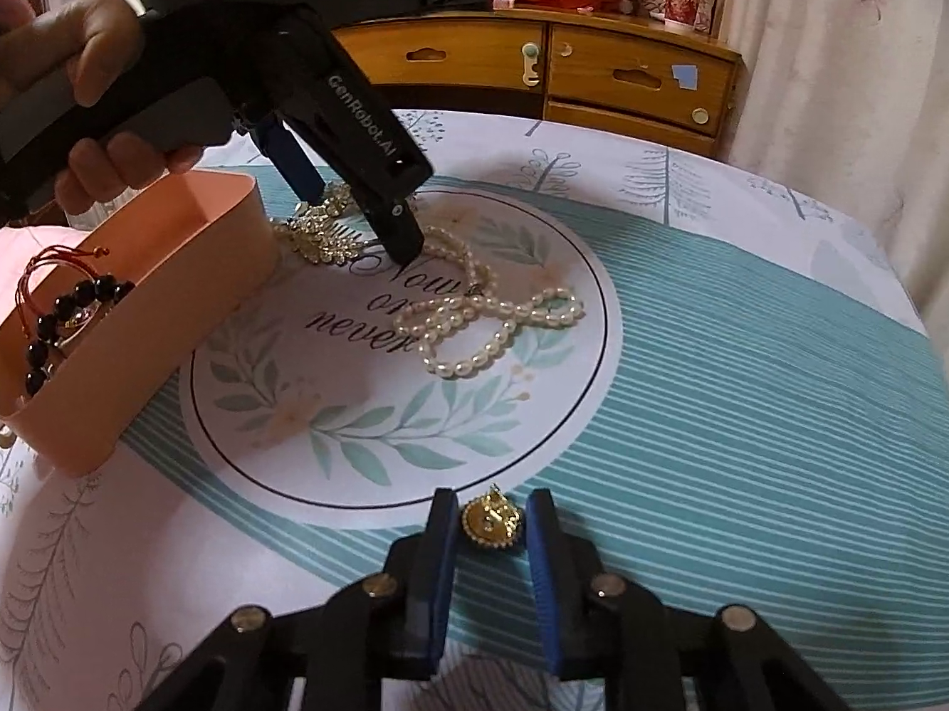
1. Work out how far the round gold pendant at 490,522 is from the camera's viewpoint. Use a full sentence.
The estimated depth of the round gold pendant at 490,522 from the camera is 0.122 meters.
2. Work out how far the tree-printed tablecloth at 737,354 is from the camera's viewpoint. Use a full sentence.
The estimated depth of the tree-printed tablecloth at 737,354 from the camera is 0.169 meters.
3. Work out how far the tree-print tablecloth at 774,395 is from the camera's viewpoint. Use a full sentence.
The estimated depth of the tree-print tablecloth at 774,395 from the camera is 0.156 meters.
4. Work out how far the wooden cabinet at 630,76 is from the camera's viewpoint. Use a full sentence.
The estimated depth of the wooden cabinet at 630,76 from the camera is 0.607 meters.
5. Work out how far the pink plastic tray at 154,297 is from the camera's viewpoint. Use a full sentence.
The estimated depth of the pink plastic tray at 154,297 from the camera is 0.139 meters.
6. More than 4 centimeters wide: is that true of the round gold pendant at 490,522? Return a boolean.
false
